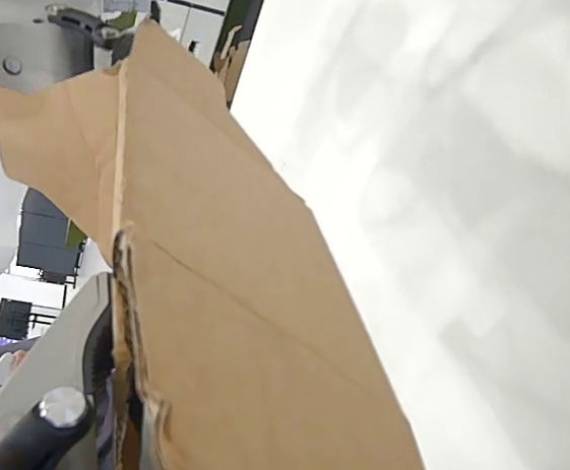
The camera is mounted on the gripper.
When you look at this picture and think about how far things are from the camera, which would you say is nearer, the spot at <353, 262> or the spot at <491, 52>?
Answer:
Looks like the spot at <491, 52>.
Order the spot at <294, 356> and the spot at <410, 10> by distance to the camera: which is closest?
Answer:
That's the spot at <294, 356>.
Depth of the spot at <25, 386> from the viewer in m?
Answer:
It's 0.079m away.
